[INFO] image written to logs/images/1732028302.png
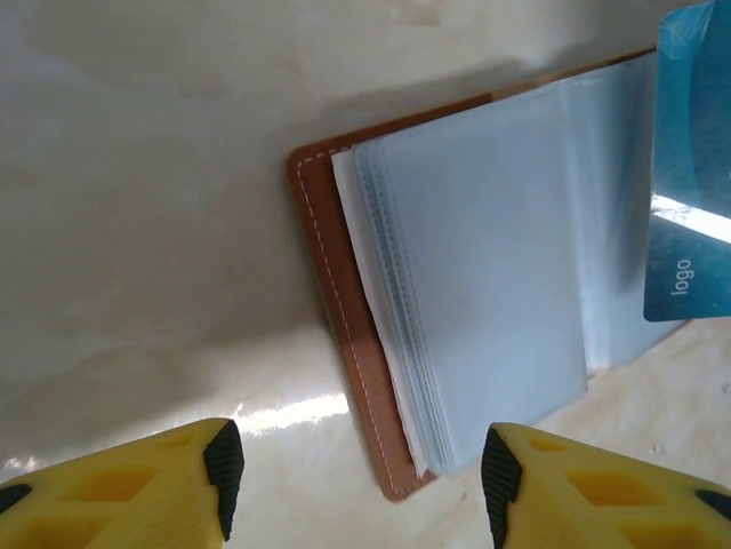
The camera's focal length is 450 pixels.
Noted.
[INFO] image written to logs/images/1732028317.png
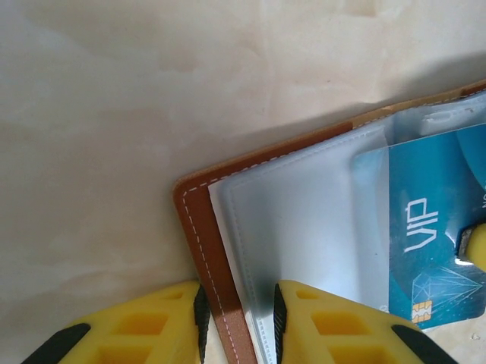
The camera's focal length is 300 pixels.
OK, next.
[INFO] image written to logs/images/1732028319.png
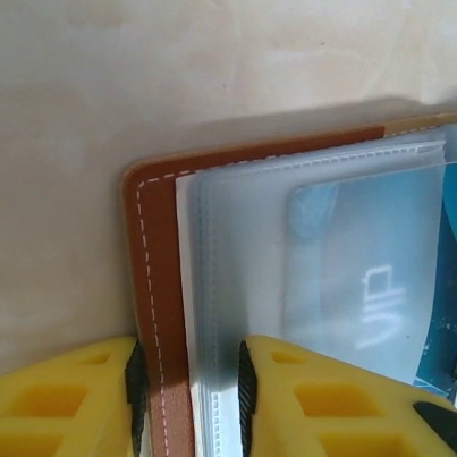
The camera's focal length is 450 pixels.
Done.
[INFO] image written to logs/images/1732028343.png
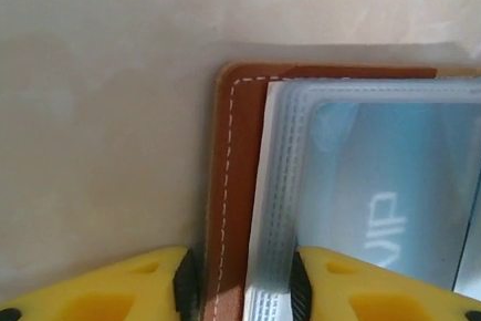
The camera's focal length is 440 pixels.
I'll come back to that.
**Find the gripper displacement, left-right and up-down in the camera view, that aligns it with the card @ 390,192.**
3.3 cm right / 1.2 cm up

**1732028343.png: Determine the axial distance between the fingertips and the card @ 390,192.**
1.1 cm

